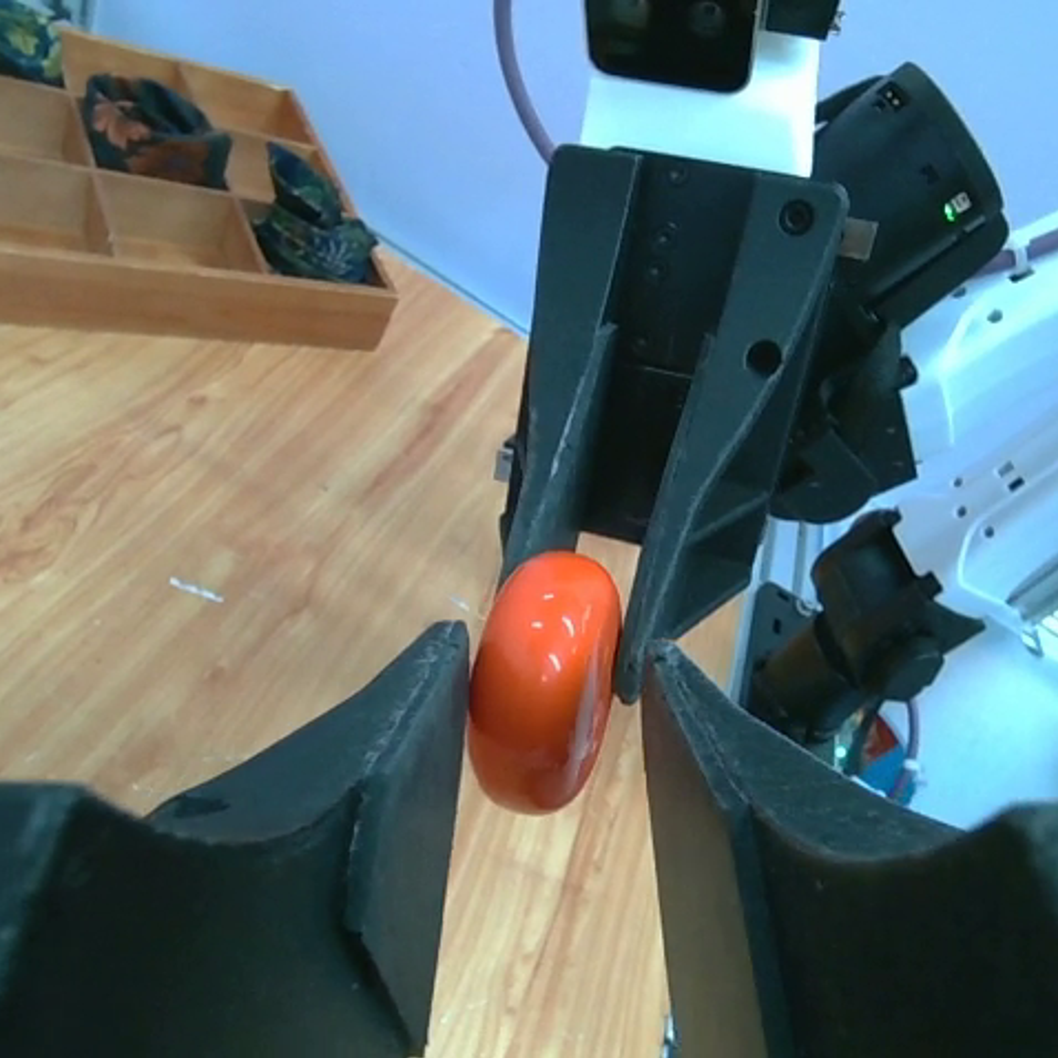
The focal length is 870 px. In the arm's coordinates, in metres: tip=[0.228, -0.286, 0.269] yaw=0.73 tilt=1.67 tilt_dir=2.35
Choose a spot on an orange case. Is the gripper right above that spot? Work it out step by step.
Orange case: pixel (545, 680)
Going straight down, the gripper lands at: (244, 1045)
Error right in the picture ≈ -0.002 m
Error up in the picture ≈ -0.008 m, after correcting for the viewing angle (in raw pixels, the point is above the landing spot)
Picture right, in the arm's axes = (cos(yaw), sin(yaw)) = (cos(0.73), sin(0.73)) = (0.745, 0.667)
Picture up, in the arm's axes = (-sin(yaw), cos(yaw)) = (-0.667, 0.745)
Move = error right × picture right + error up × picture up = -0.002 × (0.745, 0.667) + (-0.008) × (-0.667, 0.745) = (0.004, -0.007) m
New position = tip + move = (0.228, -0.286) + (0.004, -0.007) = (0.232, -0.293) m
Length of the move = √(0.004² + (-0.007)²) = 0.008 m
Lined up (within 0.02 m)? 0.008 < 0.02, so yes
